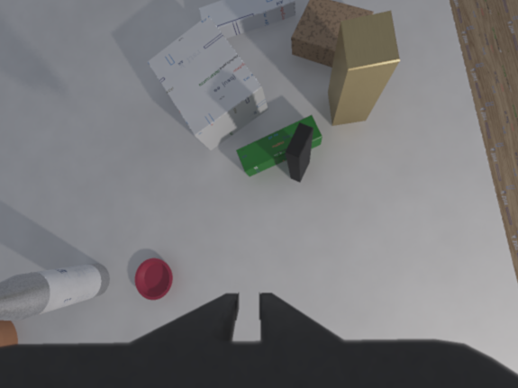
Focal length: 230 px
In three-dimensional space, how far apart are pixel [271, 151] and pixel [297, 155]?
3.6 inches
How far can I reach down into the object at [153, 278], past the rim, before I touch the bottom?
0.3 inches
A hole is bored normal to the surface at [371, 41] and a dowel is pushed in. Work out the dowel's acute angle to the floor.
90°
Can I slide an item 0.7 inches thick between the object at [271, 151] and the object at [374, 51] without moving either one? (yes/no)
yes
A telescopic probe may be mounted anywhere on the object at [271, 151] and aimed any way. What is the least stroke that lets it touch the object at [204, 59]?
1.4 inches
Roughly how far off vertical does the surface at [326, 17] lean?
90°
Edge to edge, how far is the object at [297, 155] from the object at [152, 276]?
8.1 inches
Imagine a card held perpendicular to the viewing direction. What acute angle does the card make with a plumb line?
76°
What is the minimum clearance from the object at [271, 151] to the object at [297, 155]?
0.2 inches
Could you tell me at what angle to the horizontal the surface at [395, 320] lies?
0°
